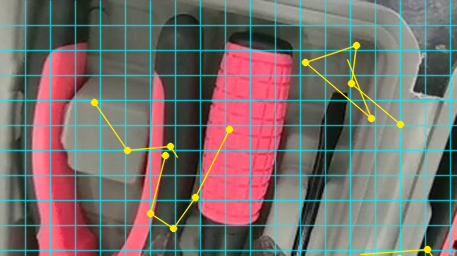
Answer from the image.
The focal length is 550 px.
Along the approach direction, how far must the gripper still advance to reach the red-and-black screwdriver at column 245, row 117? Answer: 1.2 inches
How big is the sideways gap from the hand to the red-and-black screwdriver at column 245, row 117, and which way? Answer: right by 0.4 inches
